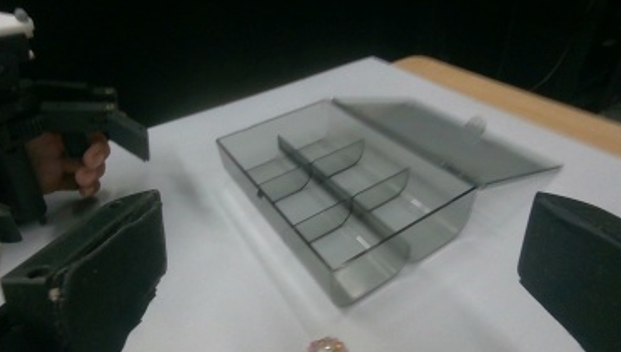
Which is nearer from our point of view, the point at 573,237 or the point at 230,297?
the point at 573,237

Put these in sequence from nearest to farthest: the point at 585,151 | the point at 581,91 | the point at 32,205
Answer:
the point at 32,205, the point at 585,151, the point at 581,91

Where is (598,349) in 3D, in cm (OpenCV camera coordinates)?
(5.6, 3.4, 7.1)

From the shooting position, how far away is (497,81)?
147.0cm

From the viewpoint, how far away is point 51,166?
0.29 m

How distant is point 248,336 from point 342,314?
0.197 ft

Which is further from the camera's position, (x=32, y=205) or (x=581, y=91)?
(x=581, y=91)

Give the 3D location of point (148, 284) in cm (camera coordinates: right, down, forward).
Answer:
(-3.5, 2.4, 7.8)

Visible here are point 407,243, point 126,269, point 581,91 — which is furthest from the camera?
point 581,91

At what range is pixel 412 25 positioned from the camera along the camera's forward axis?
124.2 centimetres

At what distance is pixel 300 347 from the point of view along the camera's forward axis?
21.4 centimetres

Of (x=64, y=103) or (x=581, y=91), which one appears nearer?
(x=64, y=103)

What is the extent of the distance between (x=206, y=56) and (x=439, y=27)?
1.03 m

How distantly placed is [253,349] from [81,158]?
0.667 feet

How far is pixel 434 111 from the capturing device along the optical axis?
1.391 ft

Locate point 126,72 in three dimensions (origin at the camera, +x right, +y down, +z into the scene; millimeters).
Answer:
(-317, -177, 622)

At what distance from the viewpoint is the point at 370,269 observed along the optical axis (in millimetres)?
225

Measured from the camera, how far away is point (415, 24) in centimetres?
126.0

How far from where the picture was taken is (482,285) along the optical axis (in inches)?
9.36

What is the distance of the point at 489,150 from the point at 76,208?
39.5cm

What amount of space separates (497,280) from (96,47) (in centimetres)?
64.5

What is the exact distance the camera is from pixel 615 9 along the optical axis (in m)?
1.19

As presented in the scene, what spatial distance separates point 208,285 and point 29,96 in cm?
17.9
